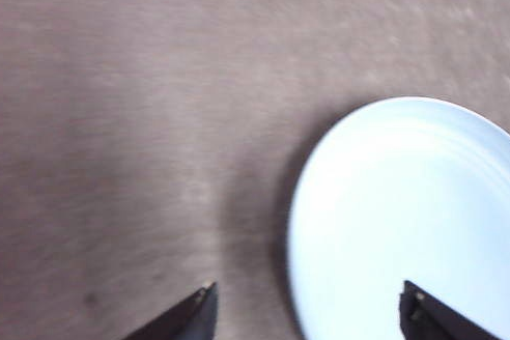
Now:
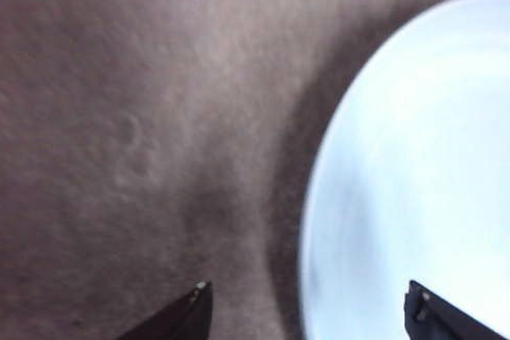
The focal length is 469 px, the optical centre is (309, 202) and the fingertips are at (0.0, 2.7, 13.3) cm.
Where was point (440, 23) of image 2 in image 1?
[378, 113]
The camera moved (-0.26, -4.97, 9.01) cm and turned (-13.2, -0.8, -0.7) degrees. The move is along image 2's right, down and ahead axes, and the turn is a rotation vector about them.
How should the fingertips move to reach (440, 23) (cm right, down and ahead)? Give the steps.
Same point in image 1: (378, 113)
Lens distortion: small
With the camera's turn undone = (378, 113) rotated by (13.2, 0.8, 0.7) degrees = (392, -6)
Parallax in x = 392 - 440 = -48 px
Pixels from centre = 392 - 309 = 83 px
Depth = (focal length · move right - pixels from centre · move ahead) / parallax = (469 · (-0.26) - 83 · 9.01) / (-48) = (-121.94 - 747.83) / (-48) = -869.77 / (-48) = 18.1 cm
Right of the camera = (x - centre x) · depth / focal length = (440 - 309) · 18.1 / 469 = 5.1 cm
Down from the camera = (y - centre y) · depth / focal length = (23 - 202) · 18.1 / 469 = -6.9 cm
From the fingertips = (right, down, depth) - fingertips = (5.1, -6.9, 18.1) - (0.0, 2.7, 13.3) = (5.1, -9.6, 4.8) cm
Is that point where the fingertips would close? no
